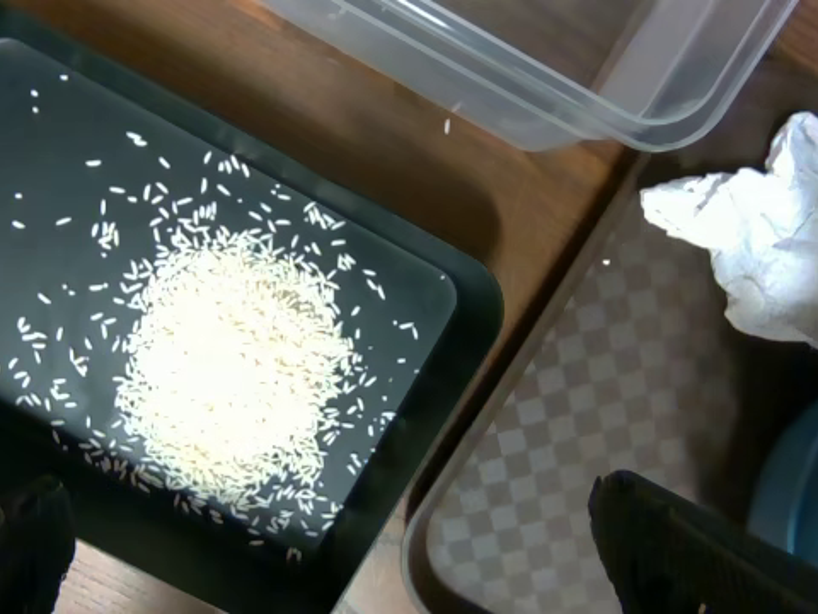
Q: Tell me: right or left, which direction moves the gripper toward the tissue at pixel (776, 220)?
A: Right.
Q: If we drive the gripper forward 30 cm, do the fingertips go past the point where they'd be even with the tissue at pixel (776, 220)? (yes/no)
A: Yes.
